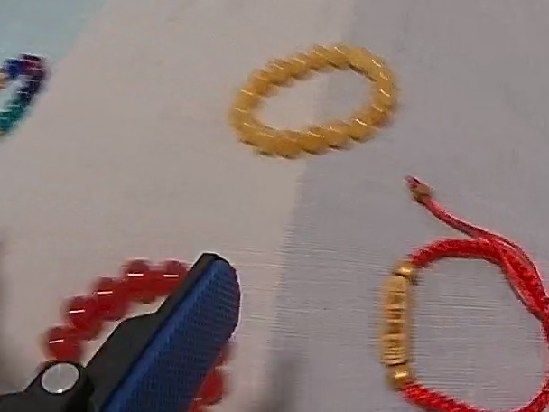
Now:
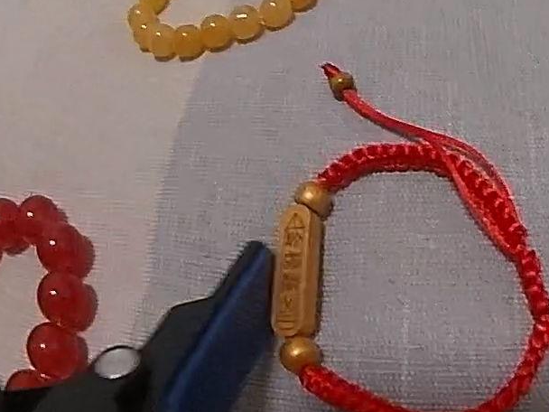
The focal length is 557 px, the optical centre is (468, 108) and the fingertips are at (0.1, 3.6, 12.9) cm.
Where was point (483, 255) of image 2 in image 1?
[521, 316]
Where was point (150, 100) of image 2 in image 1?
[263, 189]
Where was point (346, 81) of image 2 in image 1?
[425, 191]
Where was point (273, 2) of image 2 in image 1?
[358, 119]
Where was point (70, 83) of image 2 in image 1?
[182, 163]
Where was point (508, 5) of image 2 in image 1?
[537, 136]
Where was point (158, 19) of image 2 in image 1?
[258, 118]
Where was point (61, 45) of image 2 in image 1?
[165, 125]
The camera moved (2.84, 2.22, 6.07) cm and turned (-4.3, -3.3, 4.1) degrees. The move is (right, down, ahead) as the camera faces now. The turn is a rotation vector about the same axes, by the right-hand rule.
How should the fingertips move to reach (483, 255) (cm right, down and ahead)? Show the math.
In image 1: (521, 316)
Lens distortion: large, but it mostly cancels out here
With the camera's turn undone = (521, 316) rotated by (4.3, 3.3, -4.1) degrees = (565, 266)
Shift in x = 565 - 483 = 82 px
Pixels from centre = 565 - 468 = 97 px
Depth = (focal length × move right - pixels from centre × move ahead) / shift = (557 × 2.84 - 97 × 6.07) / 82 = (1581.88 - 588.79) / 82 = 993.09 / 82 = 12.1 cm
Right of the camera = (x - centre x) × depth / focal length = (483 - 468) × 12.1 / 557 = 0.3 cm
Down from the camera = (y - centre y) × depth / focal length = (255 - 108) × 12.1 / 557 = 3.2 cm
Offset = (right, down, depth) - fingertips = (0.3, 3.2, 12.1) - (0.1, 3.6, 12.9) = (0.2, -0.4, -0.8) cm
Between the fingers? yes
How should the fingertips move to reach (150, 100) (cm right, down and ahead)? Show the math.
In image 1: (263, 189)
Lens distortion: too large to triangulate
Estimated depth ≈ 14.1 cm
Right of the camera ≈ -9.1 cm
Down from the camera ≈ -0.2 cm
Offset = (right, down, depth) - fingertips = (-9.1, -0.2, 14.1) - (0.1, 3.6, 12.9) = (-9.2, -3.8, 1.2) cm
Between the fingers? no
